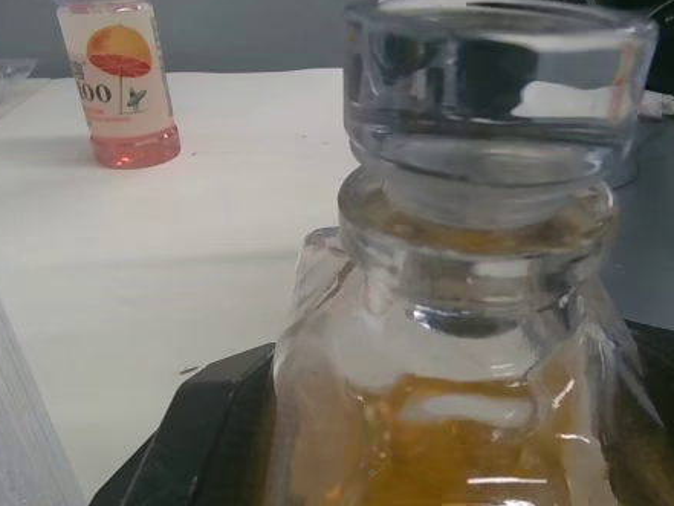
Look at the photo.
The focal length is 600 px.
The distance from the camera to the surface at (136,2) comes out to 43 cm.
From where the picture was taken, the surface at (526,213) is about 7 cm away.
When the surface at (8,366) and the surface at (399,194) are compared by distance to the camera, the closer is the surface at (399,194).
